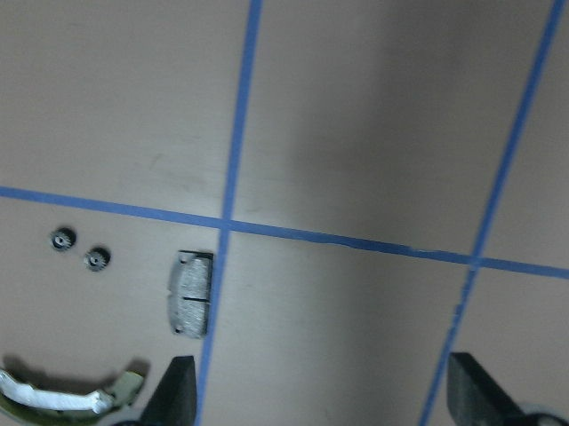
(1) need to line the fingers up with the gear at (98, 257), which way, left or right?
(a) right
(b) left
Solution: b
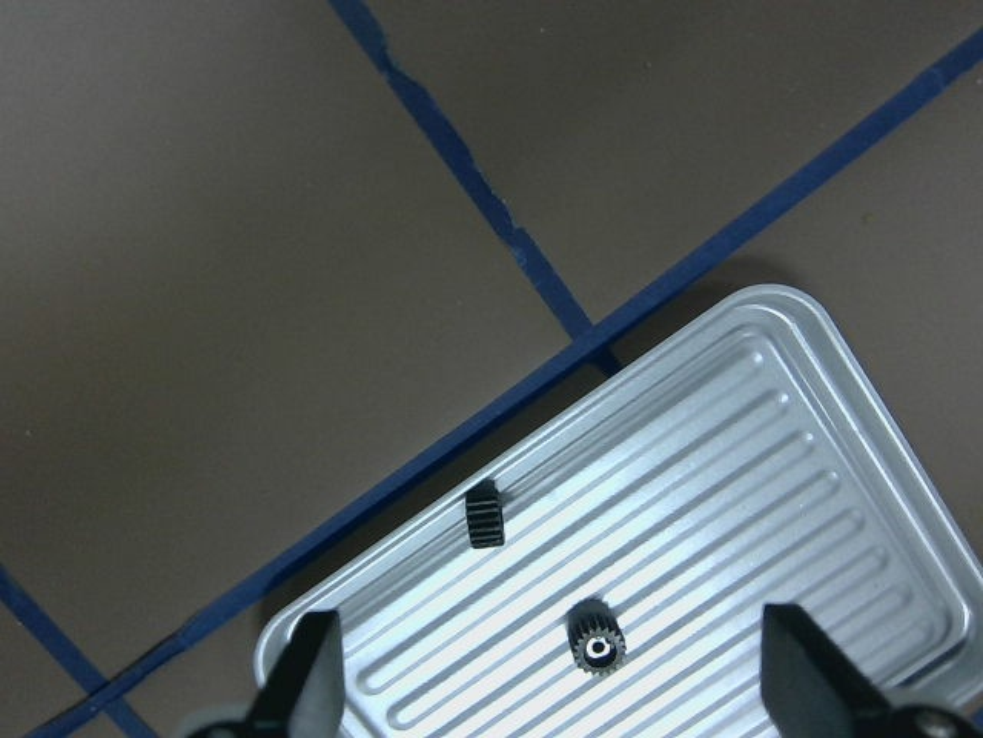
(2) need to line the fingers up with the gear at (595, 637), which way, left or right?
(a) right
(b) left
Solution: a
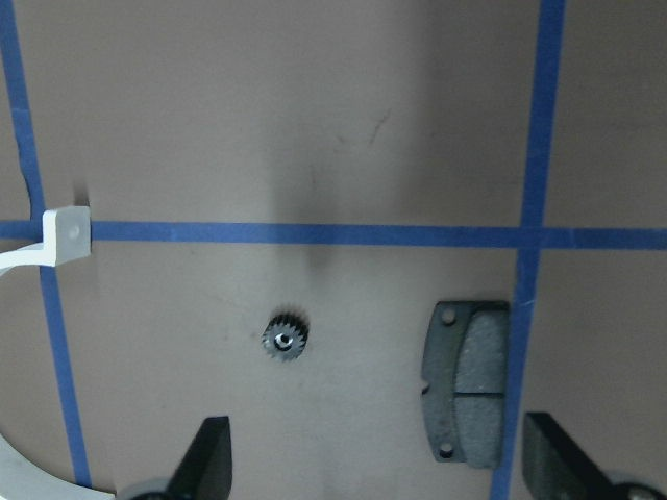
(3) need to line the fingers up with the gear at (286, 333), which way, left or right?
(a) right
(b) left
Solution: b
